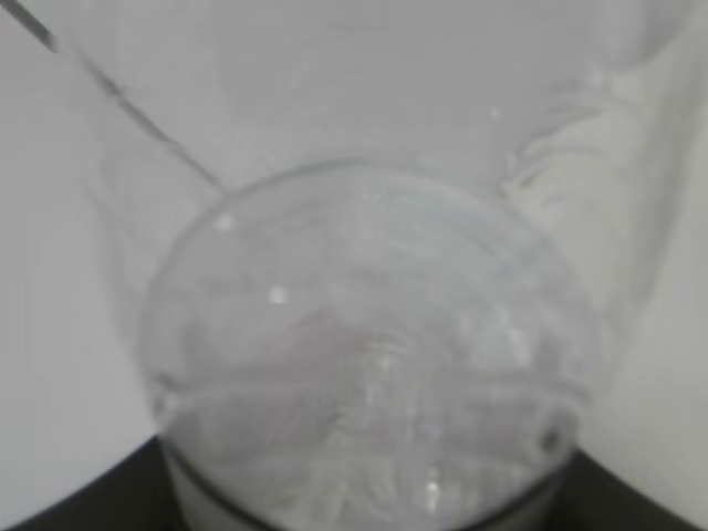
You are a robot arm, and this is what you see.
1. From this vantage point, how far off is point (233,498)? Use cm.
8.2 cm
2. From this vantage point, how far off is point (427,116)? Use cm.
35.8 cm
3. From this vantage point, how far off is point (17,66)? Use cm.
30.9 cm
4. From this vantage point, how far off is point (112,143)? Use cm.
35.0 cm
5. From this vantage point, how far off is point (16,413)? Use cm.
37.8 cm
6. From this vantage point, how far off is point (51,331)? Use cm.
36.4 cm
